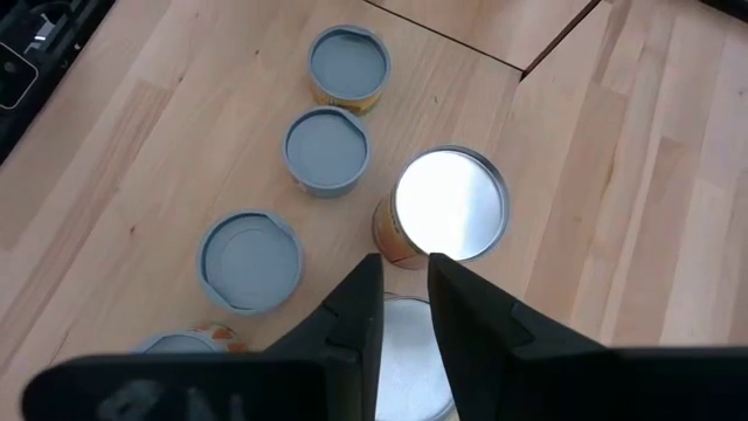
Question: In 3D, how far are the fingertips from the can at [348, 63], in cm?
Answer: Approximately 23.4 cm.

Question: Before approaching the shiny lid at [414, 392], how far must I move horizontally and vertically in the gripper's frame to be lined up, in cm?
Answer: 0.8 cm right, then 9.9 cm down.

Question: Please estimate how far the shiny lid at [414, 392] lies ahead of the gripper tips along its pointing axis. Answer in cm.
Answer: 5.1 cm forward.

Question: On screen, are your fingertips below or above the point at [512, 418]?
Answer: Above.

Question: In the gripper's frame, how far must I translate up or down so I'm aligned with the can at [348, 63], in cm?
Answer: 5.8 cm up.

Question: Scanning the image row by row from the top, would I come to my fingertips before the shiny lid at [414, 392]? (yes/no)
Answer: Yes.

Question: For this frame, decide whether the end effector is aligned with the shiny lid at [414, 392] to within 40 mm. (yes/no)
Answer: No

